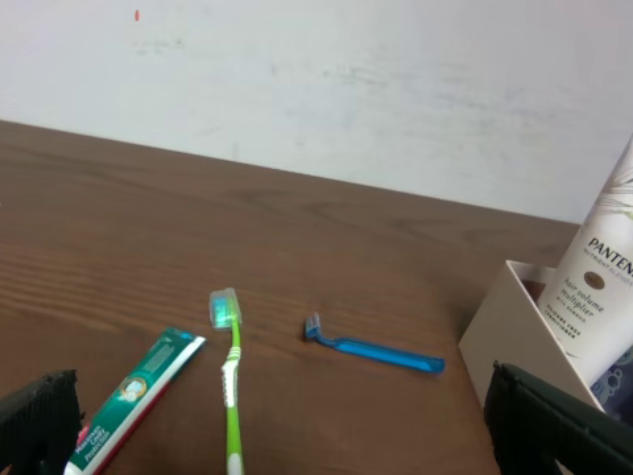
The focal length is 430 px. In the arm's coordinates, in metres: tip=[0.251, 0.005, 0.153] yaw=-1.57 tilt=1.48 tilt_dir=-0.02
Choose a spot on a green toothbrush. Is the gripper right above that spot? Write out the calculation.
Green toothbrush: at (226, 317)
Where the gripper would land: below the image
Offset right in the image ≈ -0.008 m
Offset up in the image ≈ 0.189 m
Image right, in the arm's axes = (cos(yaw), sin(yaw)) = (cos(-1.57), sin(-1.57)) = (0.001, -1.000)
Image up, in the arm's axes = (-sin(yaw), cos(yaw)) = (1.000, 0.001)
Move = offset right * image right + offset up * image up = -0.008 * (0.001, -1.000) + 0.189 * (1.000, 0.001) = (0.189, 0.008) m
Goal = tip + move = (0.251, 0.005) + (0.189, 0.008) = (0.440, 0.013) m
Distance to move = sqrt(0.189^2 + 0.008^2) = 0.189 m
Lined up (within 0.02 m)? 0.189 >= 0.02, so no
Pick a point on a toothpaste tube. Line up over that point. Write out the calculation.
Toothpaste tube: at (120, 414)
Where the gripper would land: below the image
Offset right in the image ≈ -0.059 m
Offset up in the image ≈ 0.090 m
Image right, in the arm's axes = (cos(yaw), sin(yaw)) = (cos(-1.57), sin(-1.57)) = (0.001, -1.000)
Image up, in the arm's axes = (-sin(yaw), cos(yaw)) = (1.000, 0.001)
Move = offset right * image right + offset up * image up = -0.059 * (0.001, -1.000) + 0.090 * (1.000, 0.001) = (0.090, 0.059) m
Goal = tip + move = (0.251, 0.005) + (0.090, 0.059) = (0.341, 0.064) m
Distance to move = sqrt(0.090^2 + 0.059^2) = 0.108 m
Already lined up (within 0.02 m)? 0.108 >= 0.02, so no
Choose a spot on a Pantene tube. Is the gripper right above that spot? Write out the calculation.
Pantene tube: at (624, 275)
Where the gripper would land: below the image
Offset right in the image ≈ 0.195 m
Offset up in the image ≈ 0.120 m
Image right, in the arm's axes = (cos(yaw), sin(yaw)) = (cos(-1.57), sin(-1.57)) = (0.001, -1.000)
Image up, in the arm's axes = (-sin(yaw), cos(yaw)) = (1.000, 0.001)
Move = offset right * image right + offset up * image up = 0.195 * (0.001, -1.000) + 0.120 * (1.000, 0.001) = (0.120, -0.195) m
Goal = tip + move = (0.251, 0.005) + (0.120, -0.195) = (0.371, -0.190) m
Distance to move = sqrt(0.120^2 + (-0.195)^2) = 0.229 m
Lined up (within 0.02 m)? 0.229 >= 0.02, so no
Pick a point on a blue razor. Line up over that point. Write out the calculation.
Blue razor: at (405, 358)
Where the gripper would land: below the image
Offset right in the image ≈ 0.135 m
Offset up in the image ≈ 0.171 m
Image right, in the arm's axes = (cos(yaw), sin(yaw)) = (cos(-1.57), sin(-1.57)) = (0.001, -1.000)
Image up, in the arm's axes = (-sin(yaw), cos(yaw)) = (1.000, 0.001)
Move = offset right * image right + offset up * image up = 0.135 * (0.001, -1.000) + 0.171 * (1.000, 0.001) = (0.171, -0.135) m
Goal = tip + move = (0.251, 0.005) + (0.171, -0.135) = (0.422, -0.130) m
Distance to move = sqrt(0.171^2 + (-0.135)^2) = 0.218 m
Already lined up (within 0.02 m)? 0.218 >= 0.02, so no
